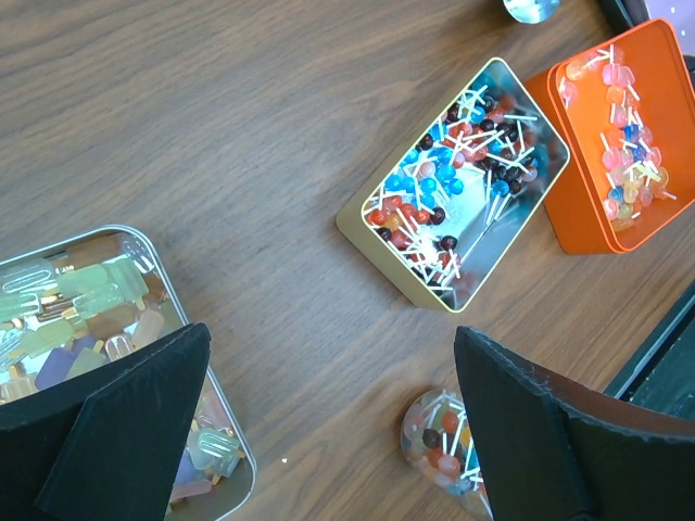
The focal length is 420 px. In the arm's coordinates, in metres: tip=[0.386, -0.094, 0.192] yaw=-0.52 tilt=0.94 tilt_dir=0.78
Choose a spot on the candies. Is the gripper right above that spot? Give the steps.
Candies: at (46, 337)
Where the gripper would land: (258, 308)
Offset right in the image ≈ -0.132 m
Offset up in the image ≈ -0.015 m
Image right, in the arm's axes = (cos(yaw), sin(yaw)) = (cos(-0.52), sin(-0.52)) = (0.868, -0.497)
Image up, in the arm's axes = (-sin(yaw), cos(yaw)) = (0.497, 0.868)
Move = offset right · image right + offset up · image up = -0.132 · (0.868, -0.497) + (-0.015) · (0.497, 0.868) = (-0.122, 0.053) m
Target = tip + move = (0.386, -0.094) + (-0.122, 0.053) = (0.264, -0.041) m
Length of the move = √((-0.122)² + 0.053²) = 0.133 m
Lined up (within 0.02 m)? 0.133 ≥ 0.02, so no
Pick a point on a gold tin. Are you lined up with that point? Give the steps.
Gold tin: at (358, 223)
Where the gripper would land: (258, 308)
Offset right in the image ≈ 0.065 m
Offset up in the image ≈ 0.062 m
Image right, in the arm's axes = (cos(yaw), sin(yaw)) = (cos(-0.52), sin(-0.52)) = (0.868, -0.497)
Image up, in the arm's axes = (-sin(yaw), cos(yaw)) = (0.497, 0.868)
Move = offset right · image right + offset up · image up = 0.065 · (0.868, -0.497) + 0.062 · (0.497, 0.868) = (0.087, 0.022) m
Target = tip + move = (0.386, -0.094) + (0.087, 0.022) = (0.473, -0.072) m
Length of the move = √(0.087² + 0.022²) = 0.090 m
Lined up (within 0.02 m)? 0.090 ≥ 0.02, so no
